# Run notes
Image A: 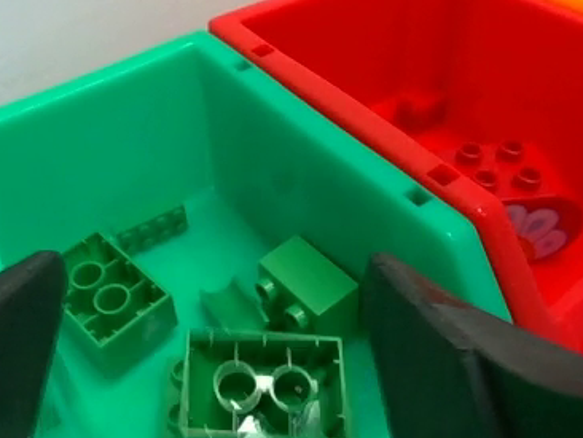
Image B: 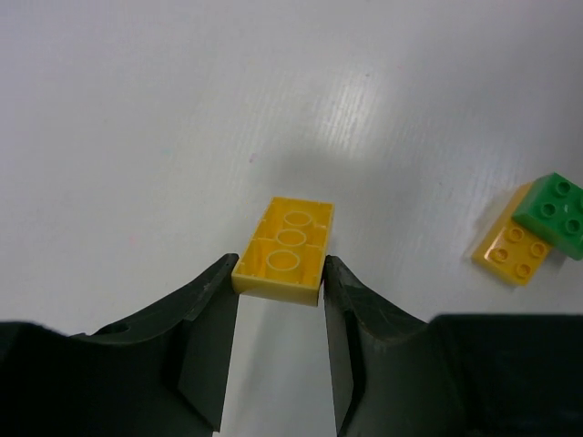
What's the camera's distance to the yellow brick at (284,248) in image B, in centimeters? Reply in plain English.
The distance between the camera and the yellow brick at (284,248) in image B comes out to 14.4 centimetres.
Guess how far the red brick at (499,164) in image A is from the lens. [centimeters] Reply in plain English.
The red brick at (499,164) in image A has a depth from the camera of 24.4 centimetres.
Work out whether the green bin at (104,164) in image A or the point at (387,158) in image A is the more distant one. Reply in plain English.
Depth comparison of the green bin at (104,164) in image A and the point at (387,158) in image A: the farther is the green bin at (104,164) in image A.
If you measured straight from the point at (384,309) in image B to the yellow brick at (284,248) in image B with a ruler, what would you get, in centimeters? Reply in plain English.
The distance of the point at (384,309) in image B from the yellow brick at (284,248) in image B is about 6.3 centimetres.
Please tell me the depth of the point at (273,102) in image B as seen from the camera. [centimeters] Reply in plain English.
By my estimate, the point at (273,102) in image B is 26.9 centimetres from the camera.
